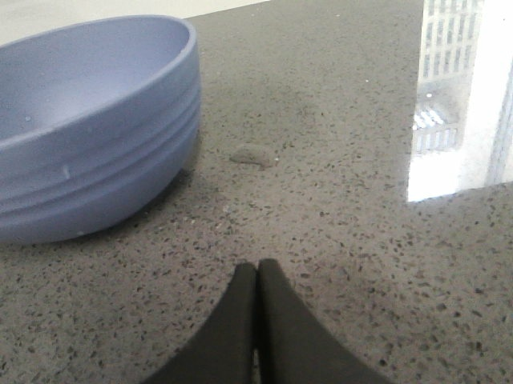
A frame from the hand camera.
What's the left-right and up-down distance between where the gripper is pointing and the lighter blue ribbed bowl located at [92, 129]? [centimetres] 5.6 cm left and 4.2 cm up.
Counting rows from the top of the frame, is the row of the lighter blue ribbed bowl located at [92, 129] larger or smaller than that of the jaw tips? Smaller.
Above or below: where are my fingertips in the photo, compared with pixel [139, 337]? Above.
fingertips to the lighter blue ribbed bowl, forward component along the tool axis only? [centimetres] Approximately 3.1 cm.
